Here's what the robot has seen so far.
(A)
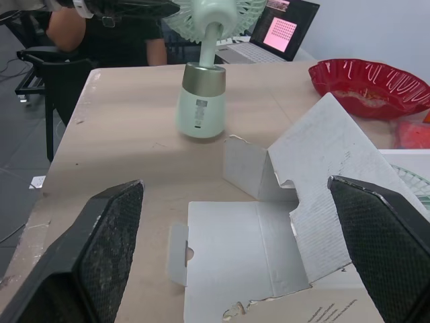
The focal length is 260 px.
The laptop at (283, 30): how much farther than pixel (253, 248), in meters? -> 0.713 meters
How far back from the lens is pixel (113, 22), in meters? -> 0.302 meters
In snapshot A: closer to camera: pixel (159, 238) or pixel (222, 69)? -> pixel (159, 238)
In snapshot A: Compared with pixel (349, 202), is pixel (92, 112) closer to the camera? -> no
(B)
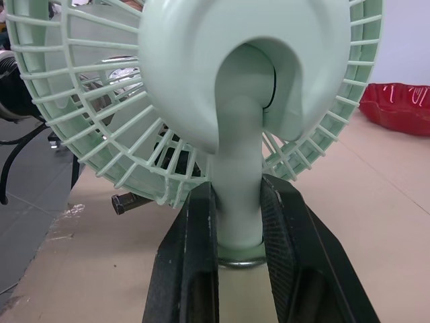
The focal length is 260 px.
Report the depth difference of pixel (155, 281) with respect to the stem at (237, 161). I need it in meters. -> -0.022 meters
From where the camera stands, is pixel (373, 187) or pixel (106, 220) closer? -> pixel (106, 220)
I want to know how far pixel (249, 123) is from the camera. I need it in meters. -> 0.077 meters
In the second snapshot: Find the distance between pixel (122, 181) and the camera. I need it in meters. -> 0.099 meters
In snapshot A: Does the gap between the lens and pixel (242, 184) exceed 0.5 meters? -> no
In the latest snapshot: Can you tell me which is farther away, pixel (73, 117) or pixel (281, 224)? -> pixel (73, 117)
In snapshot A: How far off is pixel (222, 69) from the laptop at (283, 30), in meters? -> 0.767 meters
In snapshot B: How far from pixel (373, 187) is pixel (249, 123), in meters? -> 0.293 meters
